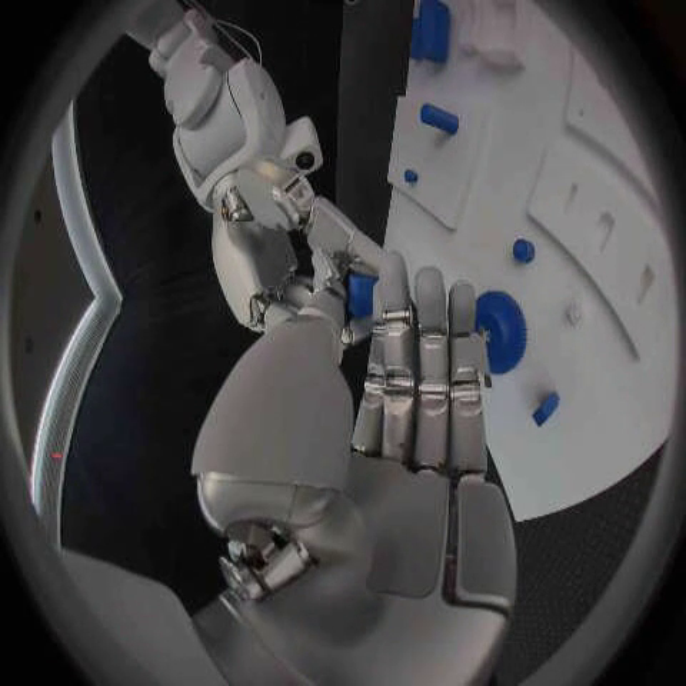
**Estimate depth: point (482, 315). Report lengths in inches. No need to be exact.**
about 6 in

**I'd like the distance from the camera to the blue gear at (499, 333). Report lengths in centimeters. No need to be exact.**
about 13 cm

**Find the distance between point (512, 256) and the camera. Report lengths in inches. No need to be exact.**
about 5 in

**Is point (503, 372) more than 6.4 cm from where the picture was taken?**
yep

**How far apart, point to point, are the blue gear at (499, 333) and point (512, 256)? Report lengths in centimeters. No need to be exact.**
about 5 cm

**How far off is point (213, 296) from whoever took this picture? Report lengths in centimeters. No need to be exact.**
about 116 cm

